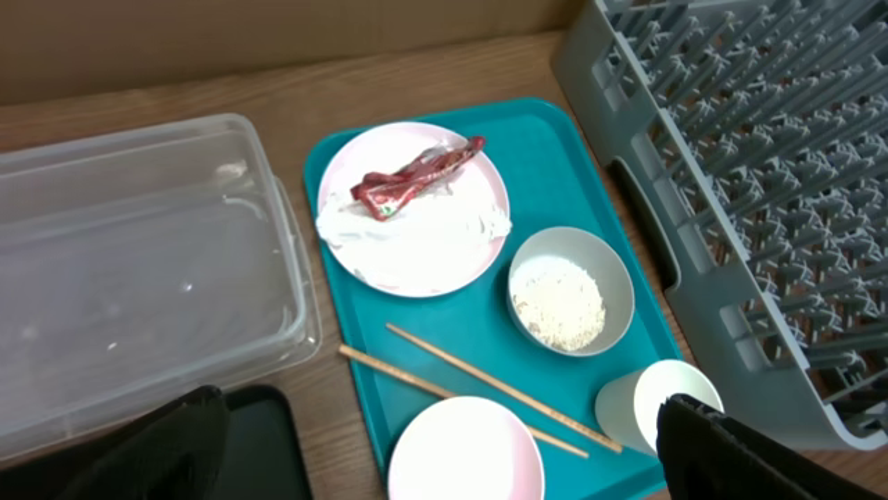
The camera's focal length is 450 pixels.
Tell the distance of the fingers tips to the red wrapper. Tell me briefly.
Looks like 33.1 centimetres.
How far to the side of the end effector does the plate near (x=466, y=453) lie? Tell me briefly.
Estimate: 1.8 centimetres to the right.
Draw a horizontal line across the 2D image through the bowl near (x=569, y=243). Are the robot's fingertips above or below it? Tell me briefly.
The robot's fingertips appear below the bowl near (x=569, y=243) in the 2D image.
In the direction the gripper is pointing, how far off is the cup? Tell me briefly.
19.4 centimetres ahead.
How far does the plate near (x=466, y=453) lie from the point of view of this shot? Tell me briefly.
Estimated at 37.4 centimetres.
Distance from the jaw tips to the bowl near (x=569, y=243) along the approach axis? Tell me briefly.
The bowl near (x=569, y=243) is 32.9 centimetres ahead.
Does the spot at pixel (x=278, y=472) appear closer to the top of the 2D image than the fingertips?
No.
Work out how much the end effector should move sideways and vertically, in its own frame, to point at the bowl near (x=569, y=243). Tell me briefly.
You'd move 12.1 centimetres to the right and 11.5 centimetres down.
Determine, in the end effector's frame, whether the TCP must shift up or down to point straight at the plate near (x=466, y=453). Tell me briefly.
It's down.
